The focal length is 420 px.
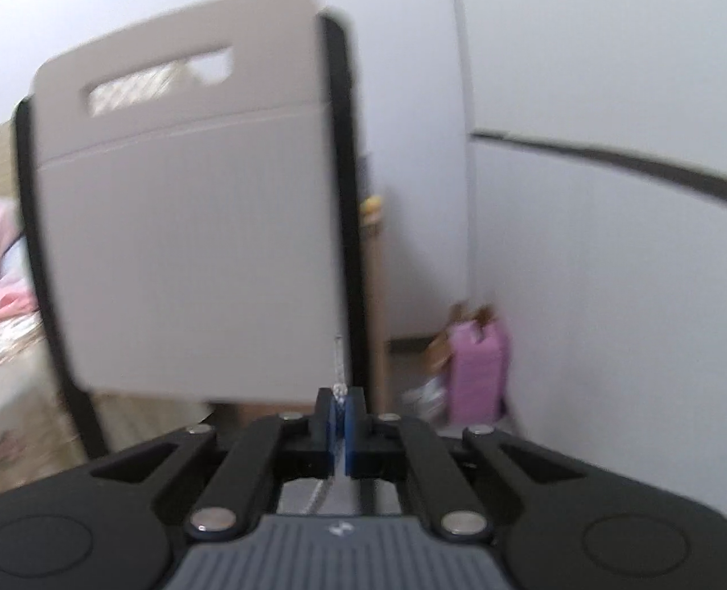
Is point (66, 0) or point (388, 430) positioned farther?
point (66, 0)

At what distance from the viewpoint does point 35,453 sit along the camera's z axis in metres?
0.46

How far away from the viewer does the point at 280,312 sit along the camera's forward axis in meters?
0.34

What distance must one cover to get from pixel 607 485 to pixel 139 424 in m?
0.87

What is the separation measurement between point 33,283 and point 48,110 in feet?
0.58

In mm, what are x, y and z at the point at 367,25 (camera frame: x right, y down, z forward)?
(24, -840, 1134)

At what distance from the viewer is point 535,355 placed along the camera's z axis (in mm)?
891

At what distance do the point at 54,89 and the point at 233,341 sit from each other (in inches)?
12.11

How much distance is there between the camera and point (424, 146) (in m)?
1.29

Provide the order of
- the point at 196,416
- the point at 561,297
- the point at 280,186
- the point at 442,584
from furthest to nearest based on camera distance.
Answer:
1. the point at 196,416
2. the point at 561,297
3. the point at 280,186
4. the point at 442,584

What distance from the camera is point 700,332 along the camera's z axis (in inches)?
14.17

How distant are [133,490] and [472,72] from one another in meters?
1.30

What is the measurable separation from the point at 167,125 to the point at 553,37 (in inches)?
26.21

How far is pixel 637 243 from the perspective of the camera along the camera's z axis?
1.577 ft

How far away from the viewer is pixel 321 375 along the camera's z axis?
35.0cm

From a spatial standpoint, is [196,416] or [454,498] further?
[196,416]

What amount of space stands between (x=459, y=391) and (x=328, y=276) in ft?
2.91

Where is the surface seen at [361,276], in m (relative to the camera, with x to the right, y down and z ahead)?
(-0.002, -0.014, 0.320)

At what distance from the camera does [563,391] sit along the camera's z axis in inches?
29.36

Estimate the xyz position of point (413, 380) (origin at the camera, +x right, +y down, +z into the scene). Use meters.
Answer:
(0.146, 0.248, 1.208)

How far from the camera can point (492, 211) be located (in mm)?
1142

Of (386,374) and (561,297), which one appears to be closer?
(561,297)

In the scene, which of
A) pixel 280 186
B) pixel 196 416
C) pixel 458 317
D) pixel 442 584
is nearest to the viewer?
pixel 442 584
